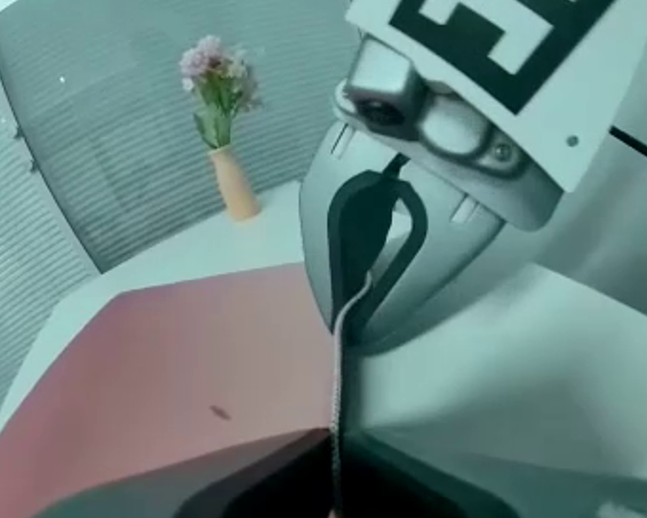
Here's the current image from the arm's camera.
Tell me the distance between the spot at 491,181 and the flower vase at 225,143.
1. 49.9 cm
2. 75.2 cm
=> 1
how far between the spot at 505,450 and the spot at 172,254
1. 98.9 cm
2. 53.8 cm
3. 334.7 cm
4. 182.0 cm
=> 2
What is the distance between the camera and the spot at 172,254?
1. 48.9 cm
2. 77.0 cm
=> 1
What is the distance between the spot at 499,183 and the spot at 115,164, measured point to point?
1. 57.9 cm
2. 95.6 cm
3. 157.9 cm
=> 2
